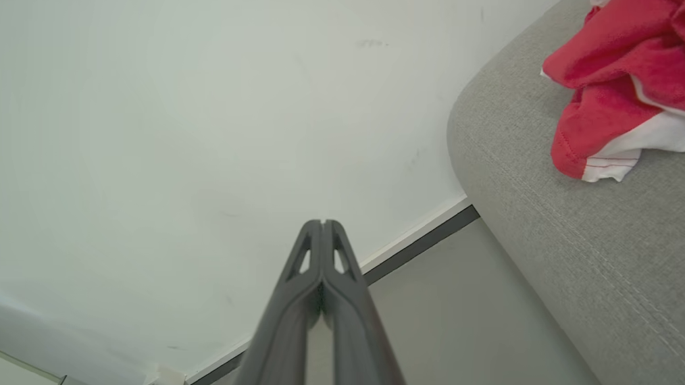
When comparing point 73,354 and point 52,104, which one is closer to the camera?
point 52,104

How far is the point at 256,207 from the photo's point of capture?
65.7 centimetres

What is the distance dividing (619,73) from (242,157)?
0.536 metres

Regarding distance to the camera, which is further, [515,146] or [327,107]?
[327,107]

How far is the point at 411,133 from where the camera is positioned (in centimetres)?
60.1

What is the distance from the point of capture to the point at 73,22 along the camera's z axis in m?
0.459

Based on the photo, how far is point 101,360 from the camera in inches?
34.40

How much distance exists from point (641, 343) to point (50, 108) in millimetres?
781

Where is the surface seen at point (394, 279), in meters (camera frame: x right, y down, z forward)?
(0.116, 0.195, 0.750)

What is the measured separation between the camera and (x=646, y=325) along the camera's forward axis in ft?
0.573

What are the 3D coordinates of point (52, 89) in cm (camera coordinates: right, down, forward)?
(-48.7, -17.3, 50.6)

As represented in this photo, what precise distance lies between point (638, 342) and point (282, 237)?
596 millimetres

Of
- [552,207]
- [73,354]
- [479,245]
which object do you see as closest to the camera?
[552,207]

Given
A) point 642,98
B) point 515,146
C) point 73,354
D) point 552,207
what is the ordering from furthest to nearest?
point 73,354 > point 515,146 > point 552,207 > point 642,98

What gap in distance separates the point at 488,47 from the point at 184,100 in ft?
1.671

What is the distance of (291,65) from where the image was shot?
522 millimetres

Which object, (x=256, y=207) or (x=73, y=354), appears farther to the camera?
(x=73, y=354)

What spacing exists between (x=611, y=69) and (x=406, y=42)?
1.231ft

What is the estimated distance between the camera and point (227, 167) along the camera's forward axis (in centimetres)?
60.7

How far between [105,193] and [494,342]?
0.741 m

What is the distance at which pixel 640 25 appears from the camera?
0.170 metres

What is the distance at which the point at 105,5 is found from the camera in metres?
0.452

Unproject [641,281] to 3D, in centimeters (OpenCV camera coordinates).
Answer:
(16.2, 4.9, 18.0)
